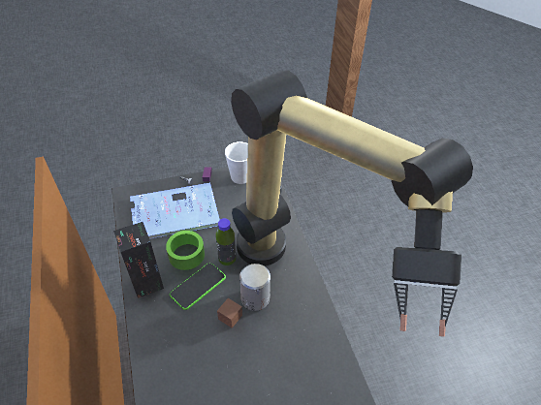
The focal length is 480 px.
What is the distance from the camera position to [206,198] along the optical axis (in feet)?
4.806

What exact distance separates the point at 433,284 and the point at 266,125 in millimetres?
433

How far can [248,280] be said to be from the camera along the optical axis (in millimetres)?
1160

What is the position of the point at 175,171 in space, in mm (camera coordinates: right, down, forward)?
(-509, -164, 2609)

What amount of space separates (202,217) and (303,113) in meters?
0.596

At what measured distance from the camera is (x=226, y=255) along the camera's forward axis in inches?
50.61

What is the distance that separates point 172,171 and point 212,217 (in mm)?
1270

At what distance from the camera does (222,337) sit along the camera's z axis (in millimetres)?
1179

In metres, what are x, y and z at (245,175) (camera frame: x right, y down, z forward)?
(-0.076, -0.083, 1.502)

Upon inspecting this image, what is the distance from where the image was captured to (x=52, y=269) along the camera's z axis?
4.004ft

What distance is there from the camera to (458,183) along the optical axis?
89.8 cm

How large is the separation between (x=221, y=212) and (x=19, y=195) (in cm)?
151.8

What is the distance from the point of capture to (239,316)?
1.208 m

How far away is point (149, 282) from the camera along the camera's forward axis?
1.225 m

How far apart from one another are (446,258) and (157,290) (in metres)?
0.739

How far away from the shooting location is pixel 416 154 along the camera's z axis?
896 mm

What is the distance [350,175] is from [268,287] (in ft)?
5.059

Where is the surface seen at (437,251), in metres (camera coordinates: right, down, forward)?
(0.310, 0.091, 0.881)
